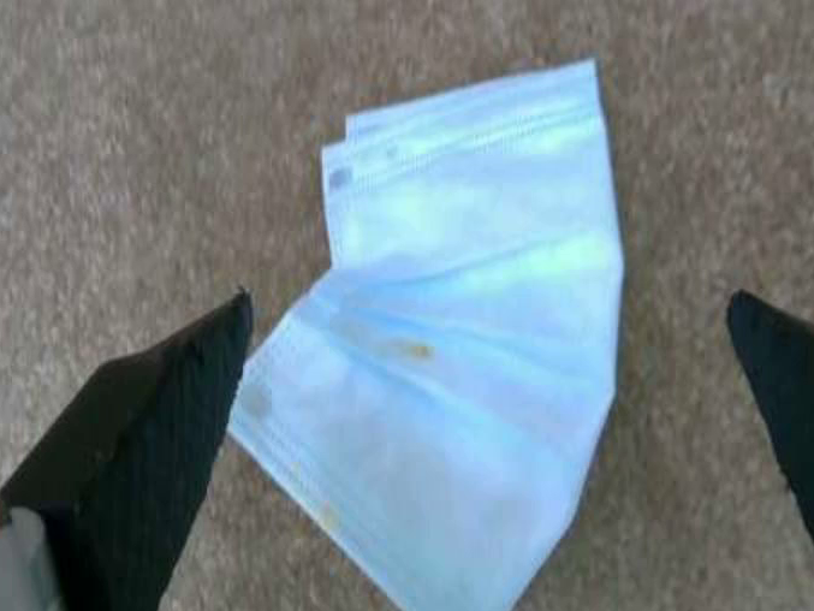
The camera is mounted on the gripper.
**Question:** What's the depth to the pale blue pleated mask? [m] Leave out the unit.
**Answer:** 0.16

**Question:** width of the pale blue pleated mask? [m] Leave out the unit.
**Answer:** 0.09

